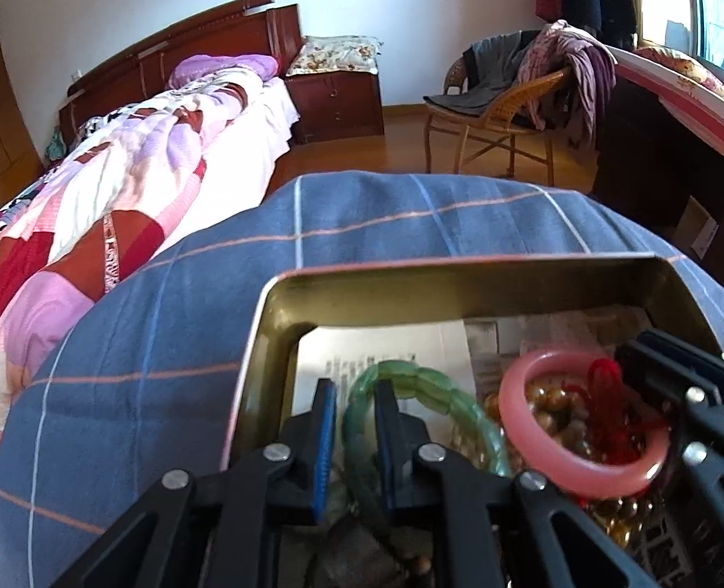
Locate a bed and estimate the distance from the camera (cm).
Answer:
(135, 176), 52.6 centimetres
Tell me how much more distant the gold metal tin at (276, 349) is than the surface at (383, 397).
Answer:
About 3.0 centimetres.
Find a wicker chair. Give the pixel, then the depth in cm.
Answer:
(497, 117), 82.4 centimetres
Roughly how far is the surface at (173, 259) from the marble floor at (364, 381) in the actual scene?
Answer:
No marble floor visible.
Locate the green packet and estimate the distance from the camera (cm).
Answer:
Not in frame.
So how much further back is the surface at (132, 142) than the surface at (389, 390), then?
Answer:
About 48.5 centimetres.
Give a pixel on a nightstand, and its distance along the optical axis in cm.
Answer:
(335, 95), 163.1 centimetres
